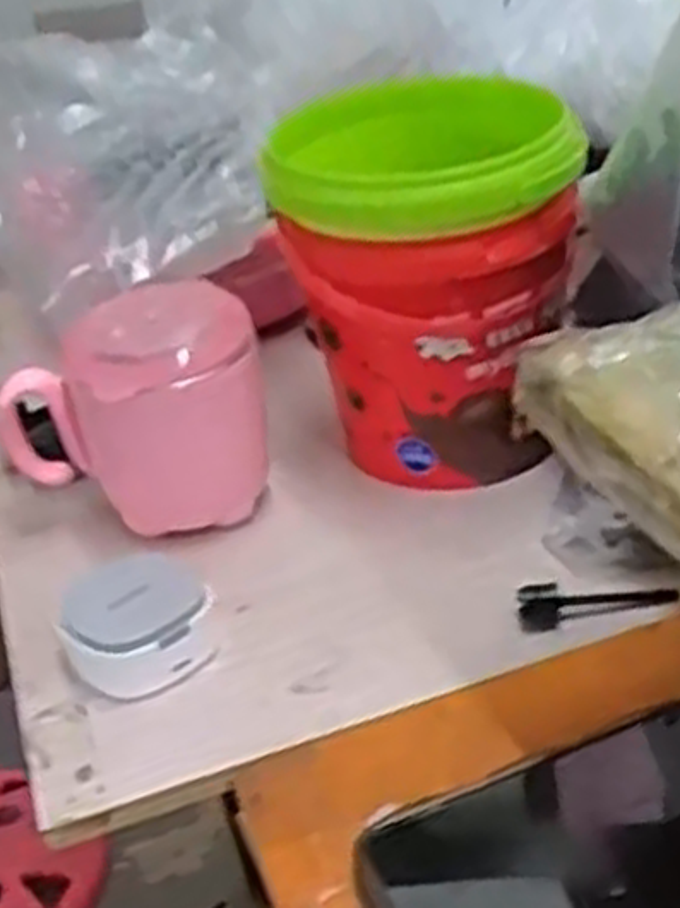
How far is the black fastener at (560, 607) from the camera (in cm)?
50.4
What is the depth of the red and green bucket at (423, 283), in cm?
57.4
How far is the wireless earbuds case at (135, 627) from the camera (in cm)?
49.9
